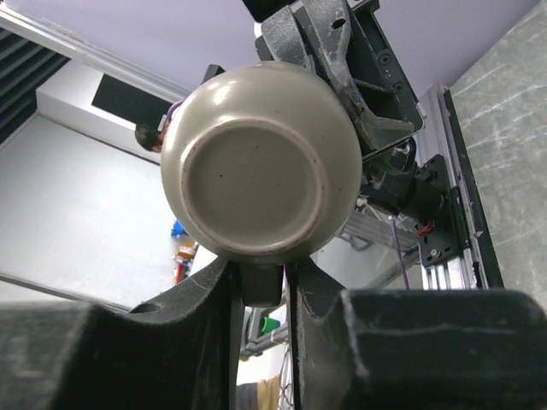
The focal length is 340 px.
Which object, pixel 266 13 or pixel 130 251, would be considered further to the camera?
pixel 130 251

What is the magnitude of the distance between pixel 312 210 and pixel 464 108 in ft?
2.00

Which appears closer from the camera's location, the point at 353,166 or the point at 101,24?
the point at 353,166

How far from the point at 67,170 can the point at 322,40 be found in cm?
339.2

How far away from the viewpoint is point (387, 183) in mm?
487

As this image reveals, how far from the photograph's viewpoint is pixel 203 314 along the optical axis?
0.07 meters

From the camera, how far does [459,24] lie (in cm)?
59.2

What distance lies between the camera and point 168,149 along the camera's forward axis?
99 millimetres

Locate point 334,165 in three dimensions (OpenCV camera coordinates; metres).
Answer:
(0.015, -0.010, 0.093)

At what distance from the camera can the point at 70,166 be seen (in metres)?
3.00

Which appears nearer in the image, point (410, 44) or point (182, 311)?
point (182, 311)

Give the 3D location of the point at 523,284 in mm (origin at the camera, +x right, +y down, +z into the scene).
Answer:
(277, 92, 377)

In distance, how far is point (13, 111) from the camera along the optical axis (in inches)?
114.60

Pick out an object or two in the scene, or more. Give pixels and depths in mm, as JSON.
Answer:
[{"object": "handle", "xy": [260, 288], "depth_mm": 115}]

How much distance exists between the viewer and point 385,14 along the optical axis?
1.974ft

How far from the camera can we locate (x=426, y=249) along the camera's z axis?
1.715 ft

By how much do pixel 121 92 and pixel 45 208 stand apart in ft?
7.67

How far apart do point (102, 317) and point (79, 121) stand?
3723 mm
